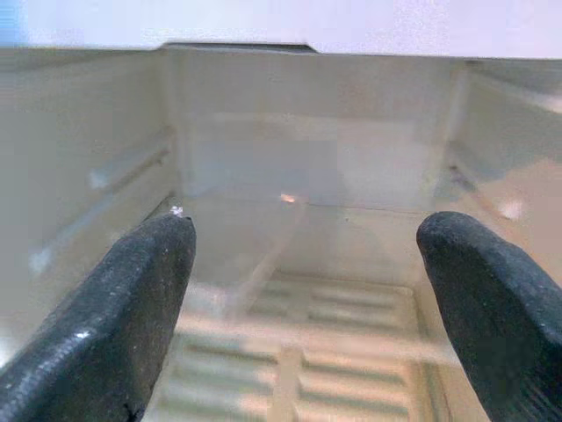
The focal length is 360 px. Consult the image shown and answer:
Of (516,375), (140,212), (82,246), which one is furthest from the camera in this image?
(140,212)

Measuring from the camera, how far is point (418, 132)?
0.426 meters

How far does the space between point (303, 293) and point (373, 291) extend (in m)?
0.107

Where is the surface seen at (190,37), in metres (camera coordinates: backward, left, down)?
(-0.164, 0.041, -0.078)

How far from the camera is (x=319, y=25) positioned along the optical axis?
15.1 centimetres

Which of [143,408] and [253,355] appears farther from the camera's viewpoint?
[253,355]

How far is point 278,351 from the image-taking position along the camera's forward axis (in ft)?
1.495

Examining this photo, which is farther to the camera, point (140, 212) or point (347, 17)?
point (140, 212)

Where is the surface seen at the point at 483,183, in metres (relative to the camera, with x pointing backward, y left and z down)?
(-0.368, -0.209, -0.025)

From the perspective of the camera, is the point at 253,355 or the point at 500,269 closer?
the point at 500,269

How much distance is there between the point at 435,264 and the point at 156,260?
0.069 metres

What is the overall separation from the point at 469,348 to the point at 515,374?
15mm

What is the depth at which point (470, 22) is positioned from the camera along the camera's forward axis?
14.1cm

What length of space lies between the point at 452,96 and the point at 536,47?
0.284 metres

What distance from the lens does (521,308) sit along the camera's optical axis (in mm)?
62

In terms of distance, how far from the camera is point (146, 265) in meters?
0.068

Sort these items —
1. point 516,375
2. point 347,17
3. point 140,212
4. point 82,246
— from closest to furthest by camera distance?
point 516,375 → point 347,17 → point 82,246 → point 140,212

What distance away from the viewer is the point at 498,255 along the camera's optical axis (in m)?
0.072

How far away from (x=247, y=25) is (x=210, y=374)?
0.395 meters

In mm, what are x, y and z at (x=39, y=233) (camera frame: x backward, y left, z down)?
(-272, 184, 20)

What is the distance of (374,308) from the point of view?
1.694ft

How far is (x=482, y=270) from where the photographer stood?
0.074 metres
